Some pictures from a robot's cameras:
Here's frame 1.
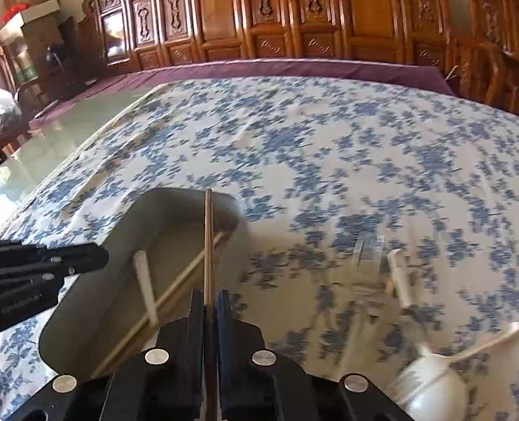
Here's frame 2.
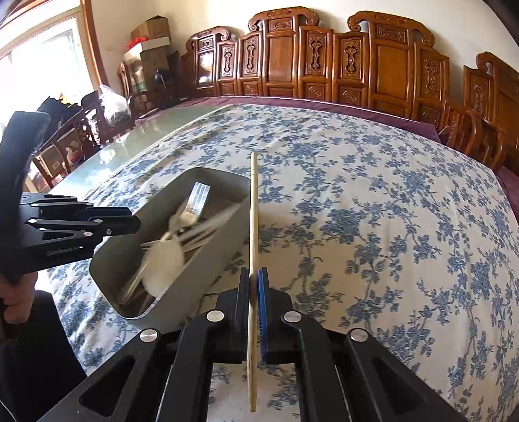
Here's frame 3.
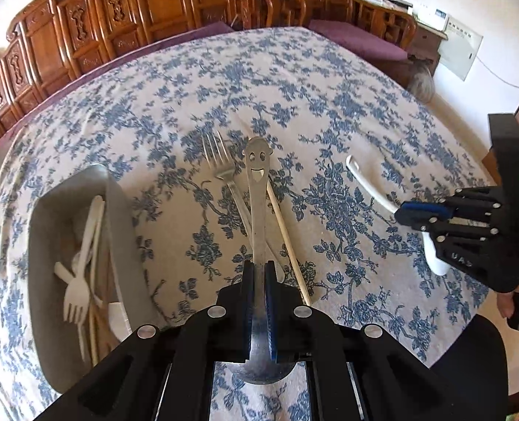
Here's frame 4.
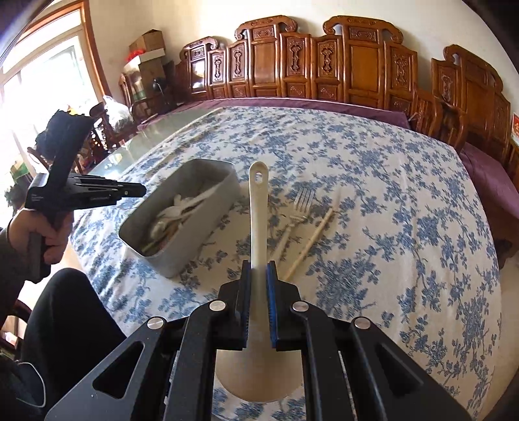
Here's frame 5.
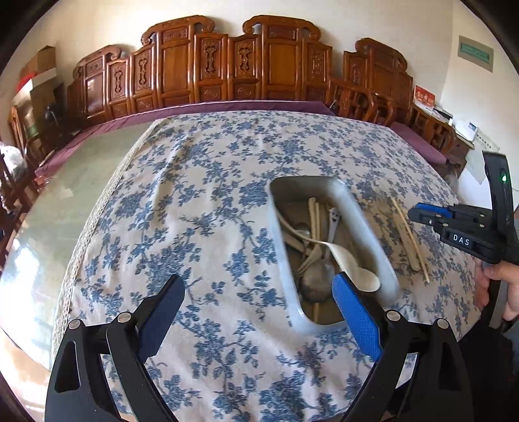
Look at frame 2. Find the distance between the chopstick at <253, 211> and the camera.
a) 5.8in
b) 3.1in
a

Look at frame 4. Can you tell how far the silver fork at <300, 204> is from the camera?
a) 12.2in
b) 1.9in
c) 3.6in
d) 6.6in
a

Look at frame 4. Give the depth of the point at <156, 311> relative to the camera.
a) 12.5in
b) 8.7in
b

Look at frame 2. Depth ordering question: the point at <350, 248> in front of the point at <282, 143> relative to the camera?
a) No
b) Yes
b

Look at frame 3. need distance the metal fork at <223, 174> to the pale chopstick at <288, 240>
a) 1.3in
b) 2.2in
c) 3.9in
c

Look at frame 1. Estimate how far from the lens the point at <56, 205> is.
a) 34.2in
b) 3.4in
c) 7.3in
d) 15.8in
d

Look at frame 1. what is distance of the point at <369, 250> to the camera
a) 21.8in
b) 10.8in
b

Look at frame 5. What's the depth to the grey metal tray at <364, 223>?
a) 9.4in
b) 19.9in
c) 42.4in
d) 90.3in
a

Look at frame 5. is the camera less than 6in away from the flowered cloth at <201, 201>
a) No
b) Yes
a

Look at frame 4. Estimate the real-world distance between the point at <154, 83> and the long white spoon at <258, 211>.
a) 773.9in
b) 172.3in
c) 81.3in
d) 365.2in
c

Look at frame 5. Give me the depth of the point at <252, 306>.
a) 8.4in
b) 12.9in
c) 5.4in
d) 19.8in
a

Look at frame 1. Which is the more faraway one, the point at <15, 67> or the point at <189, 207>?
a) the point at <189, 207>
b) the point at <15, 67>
b

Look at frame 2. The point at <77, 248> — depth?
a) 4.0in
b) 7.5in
a

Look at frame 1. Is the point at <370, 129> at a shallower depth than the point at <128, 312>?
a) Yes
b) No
b

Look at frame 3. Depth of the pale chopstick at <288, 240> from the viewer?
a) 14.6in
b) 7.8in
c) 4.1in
b

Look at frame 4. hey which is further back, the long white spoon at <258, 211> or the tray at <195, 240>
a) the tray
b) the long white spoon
a

